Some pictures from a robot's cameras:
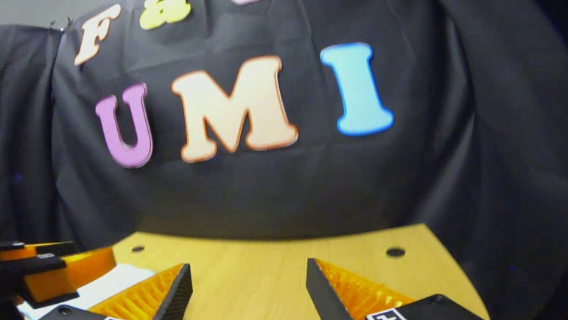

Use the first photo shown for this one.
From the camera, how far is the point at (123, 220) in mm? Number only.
815

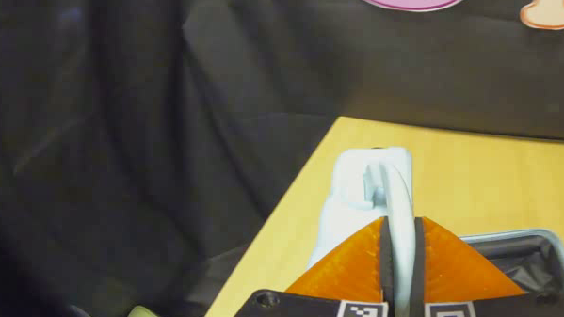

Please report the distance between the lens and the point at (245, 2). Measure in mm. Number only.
677

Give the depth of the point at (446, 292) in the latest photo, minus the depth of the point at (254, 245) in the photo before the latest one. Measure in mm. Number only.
-662

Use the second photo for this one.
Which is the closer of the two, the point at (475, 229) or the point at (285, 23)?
point at (475, 229)

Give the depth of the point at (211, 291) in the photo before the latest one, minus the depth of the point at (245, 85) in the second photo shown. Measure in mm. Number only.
-339

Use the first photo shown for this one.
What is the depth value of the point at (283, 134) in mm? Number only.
708

